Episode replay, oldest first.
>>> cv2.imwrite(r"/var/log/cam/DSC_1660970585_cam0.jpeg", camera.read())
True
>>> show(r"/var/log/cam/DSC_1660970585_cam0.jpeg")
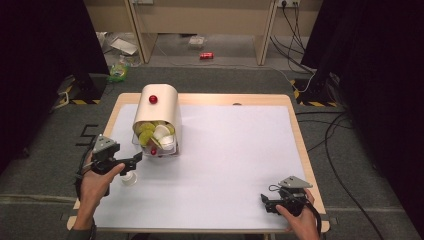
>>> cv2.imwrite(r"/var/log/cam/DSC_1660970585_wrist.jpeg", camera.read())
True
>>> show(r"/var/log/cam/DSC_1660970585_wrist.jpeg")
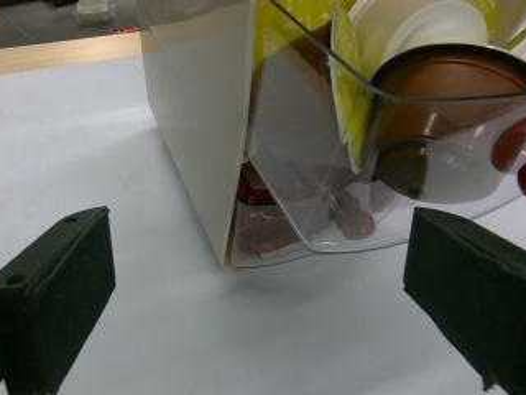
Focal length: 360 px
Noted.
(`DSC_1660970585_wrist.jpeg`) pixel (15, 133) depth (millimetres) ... 268
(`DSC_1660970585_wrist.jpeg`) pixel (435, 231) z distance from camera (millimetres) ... 87
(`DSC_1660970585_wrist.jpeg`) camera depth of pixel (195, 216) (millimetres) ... 242
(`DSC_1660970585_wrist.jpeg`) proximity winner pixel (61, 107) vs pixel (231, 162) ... pixel (231, 162)
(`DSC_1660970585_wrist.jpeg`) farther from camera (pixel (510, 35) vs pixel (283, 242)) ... pixel (283, 242)
